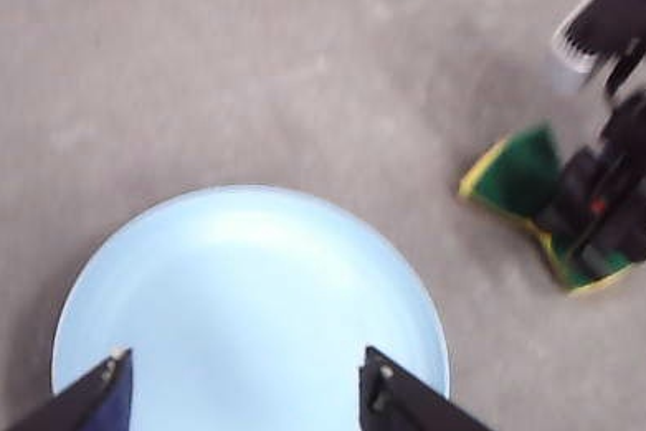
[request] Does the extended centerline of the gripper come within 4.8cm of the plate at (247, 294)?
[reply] no
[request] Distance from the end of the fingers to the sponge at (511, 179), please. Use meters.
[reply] 0.357m
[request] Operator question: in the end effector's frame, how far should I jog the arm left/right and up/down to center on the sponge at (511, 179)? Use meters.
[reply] 0.157m right; 0.061m down
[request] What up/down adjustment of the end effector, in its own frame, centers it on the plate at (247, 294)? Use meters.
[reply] 0.115m down
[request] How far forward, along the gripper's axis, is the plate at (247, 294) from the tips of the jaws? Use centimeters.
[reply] 26.8cm
